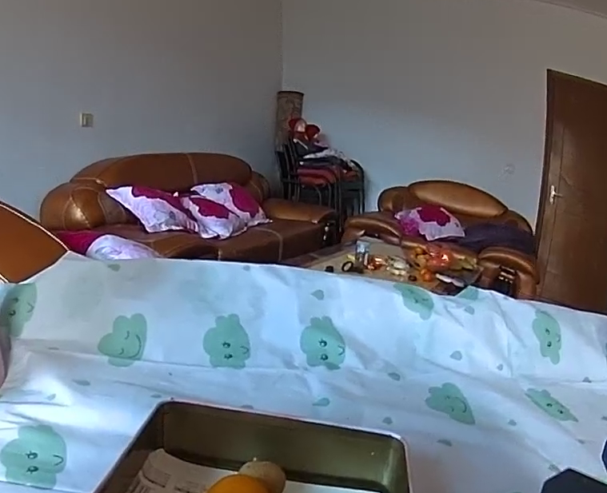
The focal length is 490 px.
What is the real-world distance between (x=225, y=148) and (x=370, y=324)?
383.7 centimetres

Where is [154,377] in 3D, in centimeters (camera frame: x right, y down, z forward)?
(-12.4, 10.9, 38.4)

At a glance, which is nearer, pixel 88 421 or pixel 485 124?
pixel 88 421

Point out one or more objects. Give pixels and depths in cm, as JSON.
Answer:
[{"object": "tin", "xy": [400, 473], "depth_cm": 25.1}, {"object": "table", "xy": [260, 345], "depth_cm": 45.4}]

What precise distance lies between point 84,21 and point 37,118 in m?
0.757

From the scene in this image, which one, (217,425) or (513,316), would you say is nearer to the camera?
(217,425)

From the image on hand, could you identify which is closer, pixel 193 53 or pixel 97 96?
pixel 97 96

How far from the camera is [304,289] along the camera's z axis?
0.499 metres

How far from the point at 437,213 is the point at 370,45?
1873 millimetres

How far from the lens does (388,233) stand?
3.723m

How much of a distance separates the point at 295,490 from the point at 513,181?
449.9 cm

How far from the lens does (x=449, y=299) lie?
0.537 m

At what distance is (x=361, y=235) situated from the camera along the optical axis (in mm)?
3800

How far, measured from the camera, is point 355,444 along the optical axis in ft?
0.885

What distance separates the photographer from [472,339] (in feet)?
1.644

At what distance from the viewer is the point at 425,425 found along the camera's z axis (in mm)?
364

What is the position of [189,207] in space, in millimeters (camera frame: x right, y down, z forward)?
(-654, -238, 2820)

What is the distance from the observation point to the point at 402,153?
15.042ft
